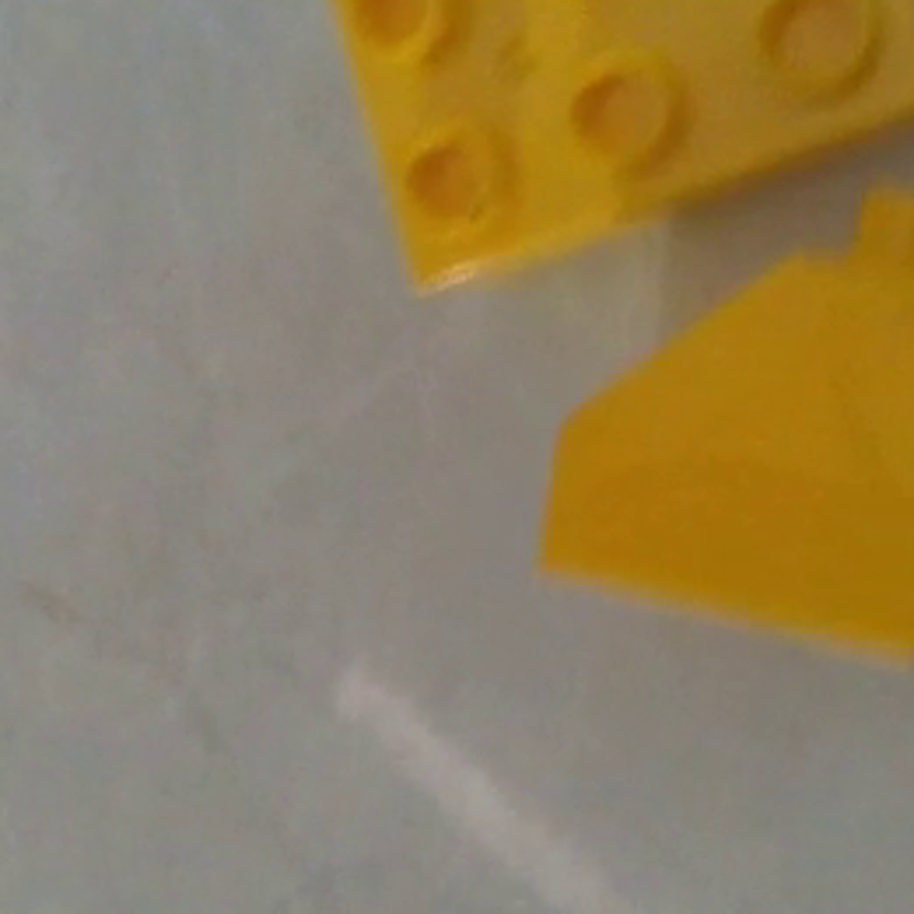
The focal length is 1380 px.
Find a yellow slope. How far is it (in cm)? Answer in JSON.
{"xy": [779, 435], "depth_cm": 10.5}
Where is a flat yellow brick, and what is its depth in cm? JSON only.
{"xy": [639, 15], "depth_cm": 11.3}
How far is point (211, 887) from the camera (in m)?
0.18
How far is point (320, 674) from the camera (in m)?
0.17
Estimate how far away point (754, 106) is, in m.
0.11
